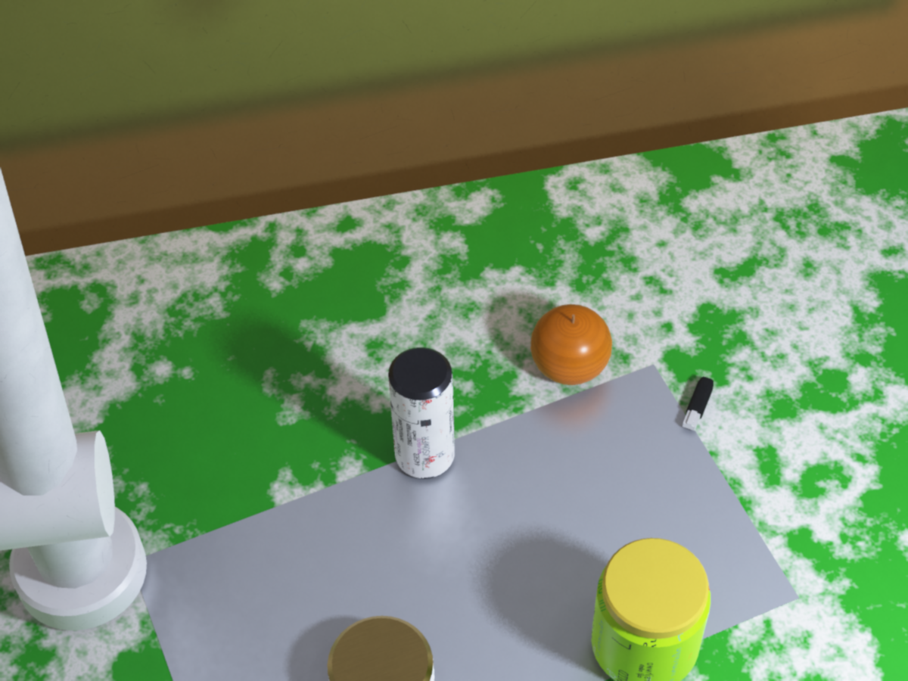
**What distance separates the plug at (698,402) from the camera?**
It's 1.45 m away.

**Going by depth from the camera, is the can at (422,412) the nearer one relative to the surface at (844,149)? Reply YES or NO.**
YES.

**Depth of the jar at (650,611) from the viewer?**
About 1.23 m.

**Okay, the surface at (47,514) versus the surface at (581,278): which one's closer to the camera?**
The surface at (47,514) sits closer.

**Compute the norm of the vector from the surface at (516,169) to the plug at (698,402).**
They're about 0.42 m apart.

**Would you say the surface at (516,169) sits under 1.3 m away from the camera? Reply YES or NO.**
NO.

